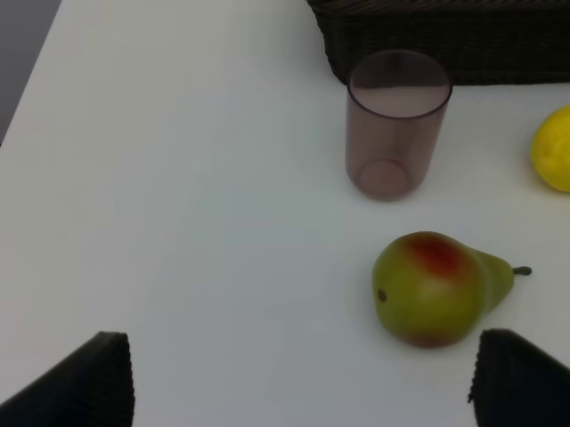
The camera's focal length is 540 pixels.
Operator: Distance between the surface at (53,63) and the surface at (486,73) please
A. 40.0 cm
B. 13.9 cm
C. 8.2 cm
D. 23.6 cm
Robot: A. 40.0 cm
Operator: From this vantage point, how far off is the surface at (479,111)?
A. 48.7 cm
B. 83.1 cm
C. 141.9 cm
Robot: A. 48.7 cm
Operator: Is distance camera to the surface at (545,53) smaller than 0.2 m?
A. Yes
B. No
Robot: B. No
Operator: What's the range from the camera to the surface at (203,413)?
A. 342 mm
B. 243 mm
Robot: A. 342 mm
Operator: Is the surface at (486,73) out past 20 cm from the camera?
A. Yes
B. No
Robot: A. Yes
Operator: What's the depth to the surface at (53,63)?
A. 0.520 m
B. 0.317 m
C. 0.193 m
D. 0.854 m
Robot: A. 0.520 m
